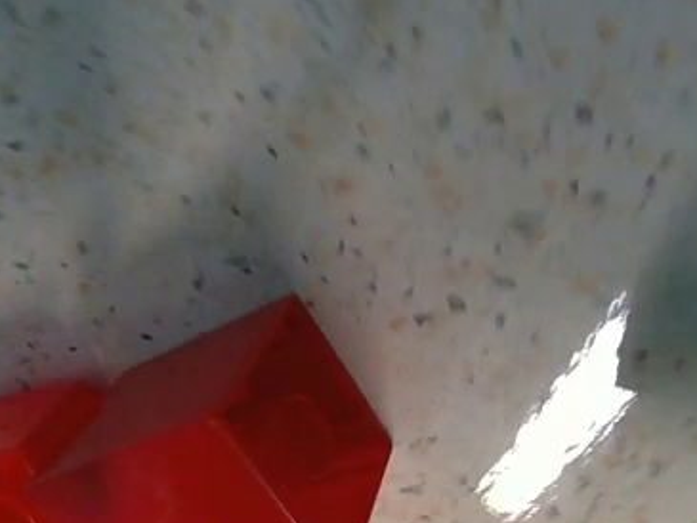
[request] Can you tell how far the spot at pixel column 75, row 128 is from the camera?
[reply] Maybe 0.112 m.
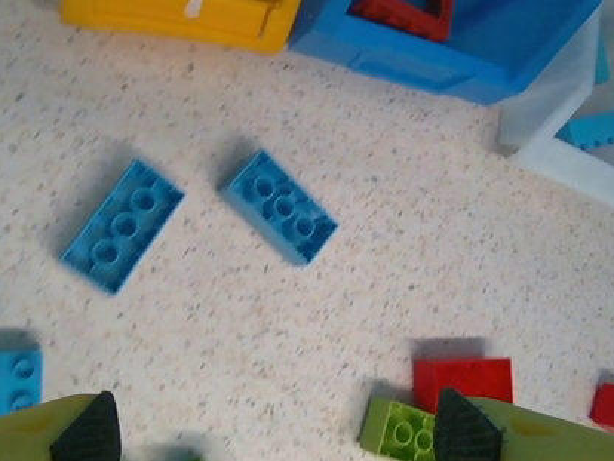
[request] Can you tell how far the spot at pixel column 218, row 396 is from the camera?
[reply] Maybe 0.315 m.
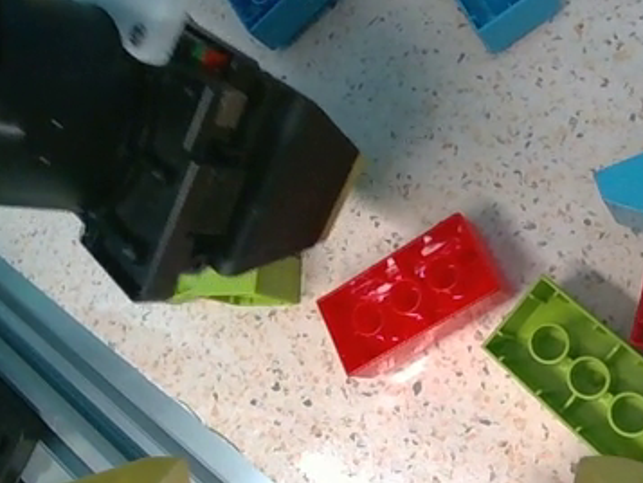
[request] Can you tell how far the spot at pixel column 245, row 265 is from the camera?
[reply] Maybe 0.214 m.
